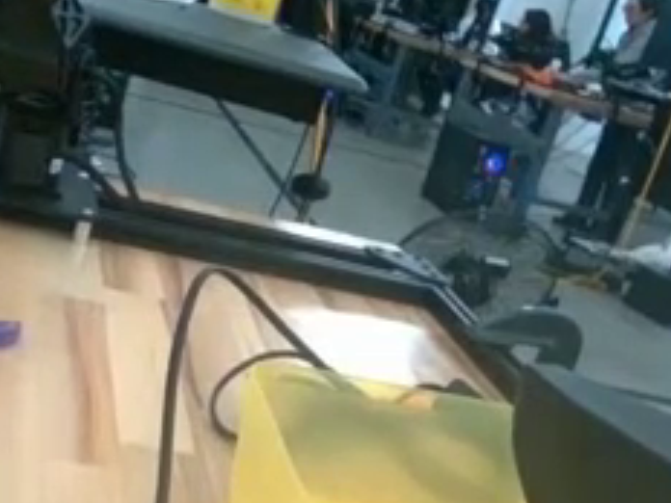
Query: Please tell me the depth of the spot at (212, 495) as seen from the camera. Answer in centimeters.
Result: 45.2 cm
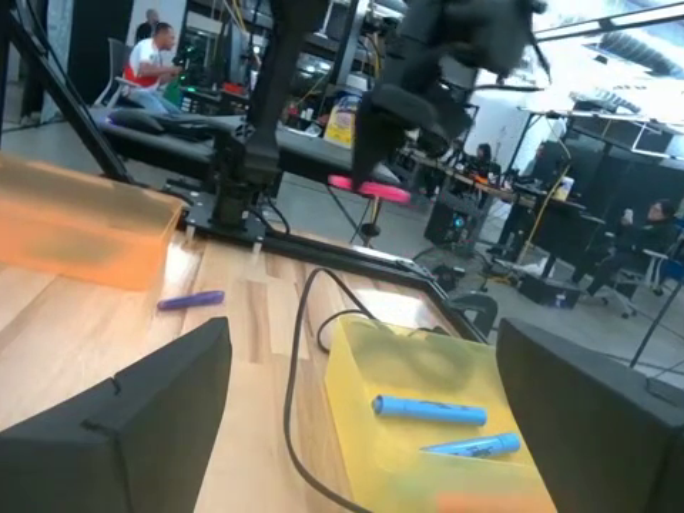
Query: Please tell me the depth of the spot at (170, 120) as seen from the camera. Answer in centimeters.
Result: 112.9 cm
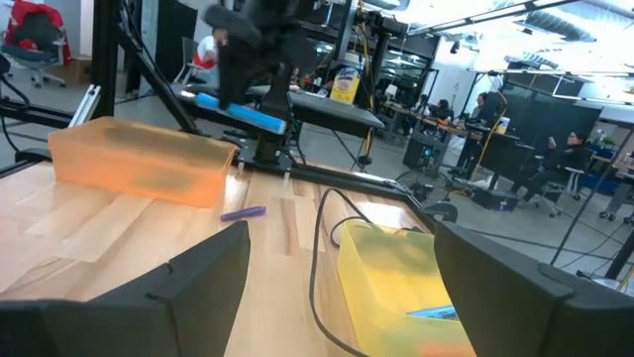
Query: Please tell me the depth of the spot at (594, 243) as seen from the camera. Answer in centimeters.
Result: 390.5 cm
